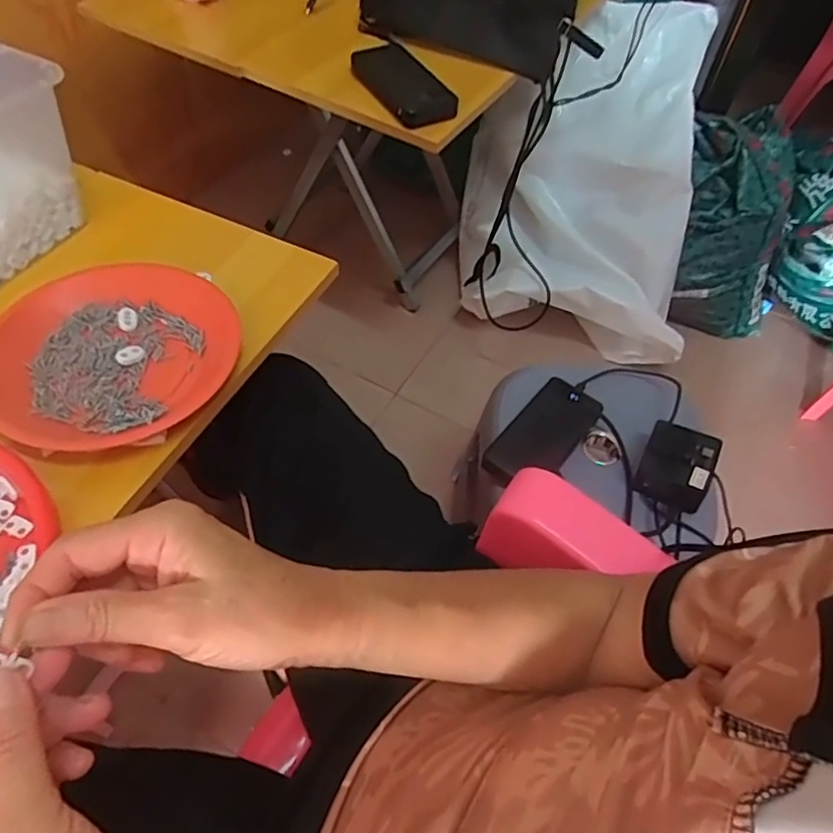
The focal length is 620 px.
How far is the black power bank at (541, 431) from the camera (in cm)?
73.4
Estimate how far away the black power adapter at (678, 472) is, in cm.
69.6
